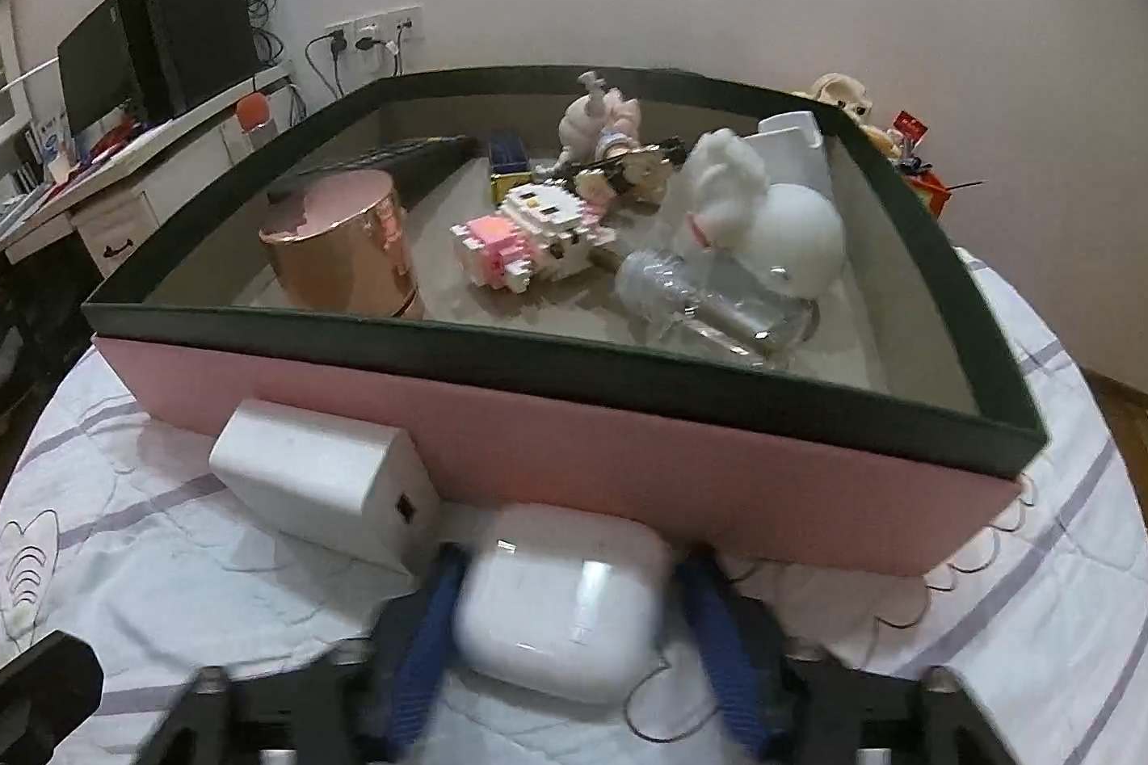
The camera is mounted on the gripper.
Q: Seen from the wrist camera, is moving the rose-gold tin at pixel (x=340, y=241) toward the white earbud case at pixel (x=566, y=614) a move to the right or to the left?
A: Right.
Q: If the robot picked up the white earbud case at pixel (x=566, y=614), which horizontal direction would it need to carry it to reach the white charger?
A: Left.
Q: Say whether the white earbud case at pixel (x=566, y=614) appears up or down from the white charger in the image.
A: Down.
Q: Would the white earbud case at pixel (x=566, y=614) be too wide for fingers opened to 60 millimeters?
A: No.
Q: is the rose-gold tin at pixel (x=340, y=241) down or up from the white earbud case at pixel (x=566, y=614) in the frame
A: Up.
